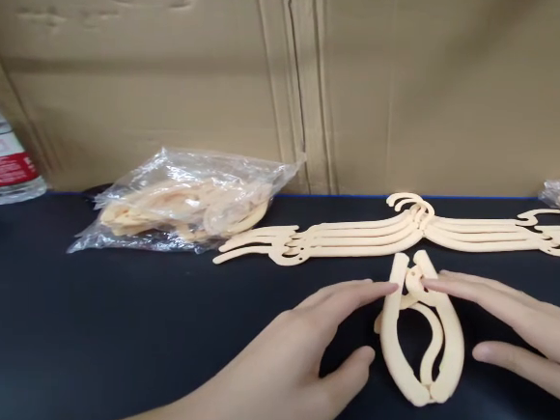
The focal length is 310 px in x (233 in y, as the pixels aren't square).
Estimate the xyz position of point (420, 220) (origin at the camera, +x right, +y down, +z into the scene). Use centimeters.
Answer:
(17.0, 2.2, 36.2)

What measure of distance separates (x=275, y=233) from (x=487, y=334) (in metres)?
0.25

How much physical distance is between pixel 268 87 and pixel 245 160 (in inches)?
5.51

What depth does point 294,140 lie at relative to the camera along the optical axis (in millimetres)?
448

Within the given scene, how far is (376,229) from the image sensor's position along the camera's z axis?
0.36 m

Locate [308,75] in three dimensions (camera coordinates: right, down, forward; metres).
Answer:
(0.031, -0.227, 0.370)

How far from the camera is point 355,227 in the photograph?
1.230ft

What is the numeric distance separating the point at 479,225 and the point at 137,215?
1.284 feet

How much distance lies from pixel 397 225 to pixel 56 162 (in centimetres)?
53.2

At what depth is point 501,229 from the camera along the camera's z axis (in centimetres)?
32.8

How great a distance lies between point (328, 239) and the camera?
0.36 meters

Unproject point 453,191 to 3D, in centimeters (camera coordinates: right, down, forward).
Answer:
(26.2, -3.1, 42.9)

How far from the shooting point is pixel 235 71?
16.03 inches

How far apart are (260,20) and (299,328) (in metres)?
0.42

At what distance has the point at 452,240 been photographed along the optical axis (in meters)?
0.33

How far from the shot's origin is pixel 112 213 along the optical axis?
40.9 centimetres

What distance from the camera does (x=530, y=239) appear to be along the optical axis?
30.8 cm
